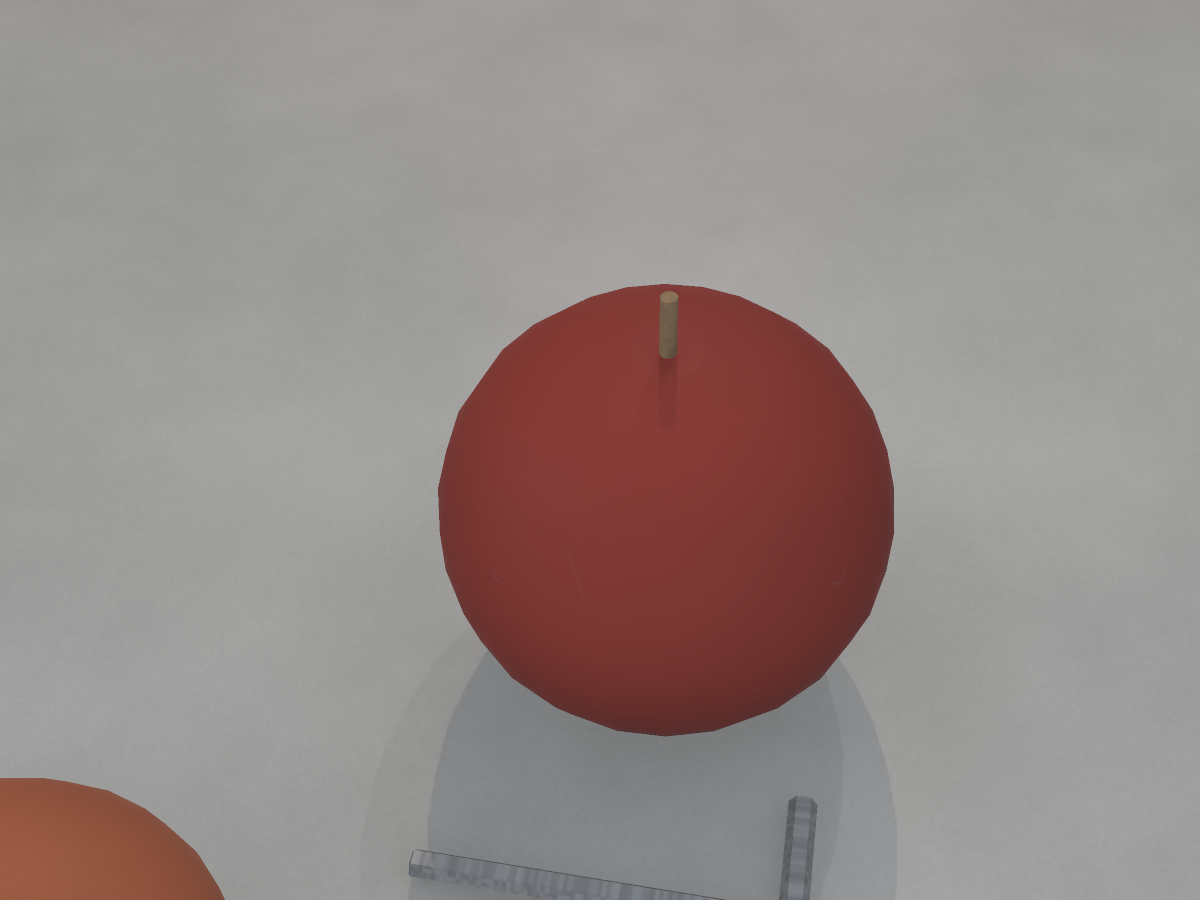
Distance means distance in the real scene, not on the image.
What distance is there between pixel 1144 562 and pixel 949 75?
167mm

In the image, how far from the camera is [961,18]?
0.39m

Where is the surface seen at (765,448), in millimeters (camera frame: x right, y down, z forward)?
(23, 0, 187)

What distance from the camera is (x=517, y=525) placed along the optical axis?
0.622ft

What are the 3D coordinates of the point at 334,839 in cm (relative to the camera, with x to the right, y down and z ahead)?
(-4.2, 6.1, 21.5)

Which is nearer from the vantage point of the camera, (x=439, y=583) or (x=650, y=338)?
(x=650, y=338)

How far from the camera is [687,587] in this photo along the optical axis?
0.603ft

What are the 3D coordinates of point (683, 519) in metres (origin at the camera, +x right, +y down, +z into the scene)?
(0.011, 0.009, 0.183)

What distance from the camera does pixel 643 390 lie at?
19.0 centimetres

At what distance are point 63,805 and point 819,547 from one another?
10.2 cm

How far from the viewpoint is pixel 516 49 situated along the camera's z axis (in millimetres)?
380

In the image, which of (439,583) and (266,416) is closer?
(439,583)

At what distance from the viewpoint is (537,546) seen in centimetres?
18.8

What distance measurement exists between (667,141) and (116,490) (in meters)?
0.16

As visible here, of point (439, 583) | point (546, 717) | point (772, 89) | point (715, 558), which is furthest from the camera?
point (772, 89)

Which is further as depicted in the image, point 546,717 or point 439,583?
point 439,583

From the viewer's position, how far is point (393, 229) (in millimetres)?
324

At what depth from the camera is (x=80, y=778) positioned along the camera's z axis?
0.22 m

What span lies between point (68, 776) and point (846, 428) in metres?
0.14

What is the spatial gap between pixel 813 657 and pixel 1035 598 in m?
0.07

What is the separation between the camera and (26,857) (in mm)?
155

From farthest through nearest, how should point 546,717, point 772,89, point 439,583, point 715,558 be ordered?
point 772,89, point 439,583, point 546,717, point 715,558

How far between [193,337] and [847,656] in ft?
0.51
